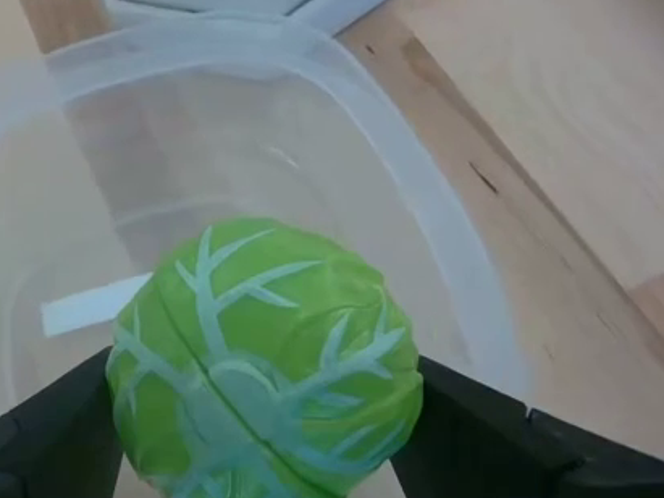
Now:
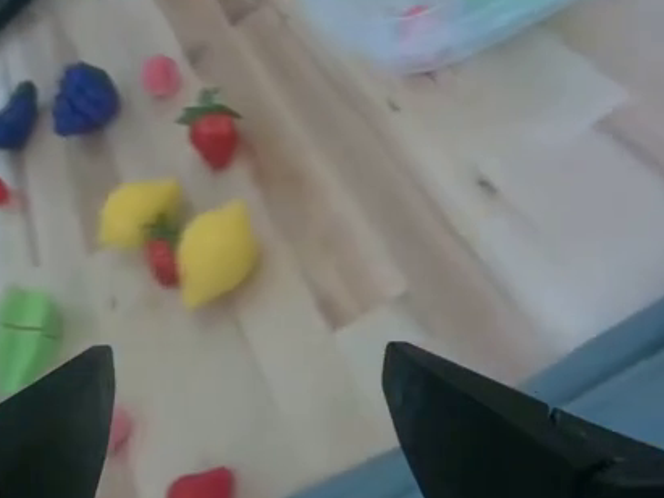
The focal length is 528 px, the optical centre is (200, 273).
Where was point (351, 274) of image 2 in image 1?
out of view
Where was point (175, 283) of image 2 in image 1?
out of view
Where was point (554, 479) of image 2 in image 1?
on the gripper
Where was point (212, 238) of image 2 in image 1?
out of view
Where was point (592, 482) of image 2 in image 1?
on the gripper
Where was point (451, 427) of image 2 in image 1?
on the gripper
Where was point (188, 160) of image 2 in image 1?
out of view
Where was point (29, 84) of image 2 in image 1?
out of view
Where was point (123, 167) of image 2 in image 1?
out of view
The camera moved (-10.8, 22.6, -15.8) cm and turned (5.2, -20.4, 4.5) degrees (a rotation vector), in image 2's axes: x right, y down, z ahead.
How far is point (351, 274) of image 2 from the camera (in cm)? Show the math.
In image 1: out of view, so can't triangulate
Estimated depth ≈ 28.0 cm
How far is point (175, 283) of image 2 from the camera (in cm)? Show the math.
In image 1: out of view, so can't triangulate
Estimated depth ≈ 33.8 cm
